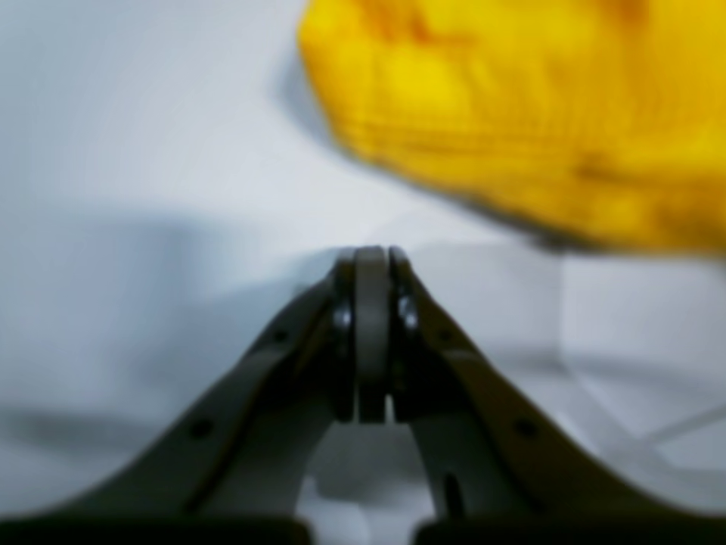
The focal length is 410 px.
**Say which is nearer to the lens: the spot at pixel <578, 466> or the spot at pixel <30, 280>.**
The spot at pixel <578, 466> is closer.

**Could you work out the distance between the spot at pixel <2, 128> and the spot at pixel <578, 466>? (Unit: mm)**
~177 mm

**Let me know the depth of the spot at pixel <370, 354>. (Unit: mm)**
93 mm from the camera.

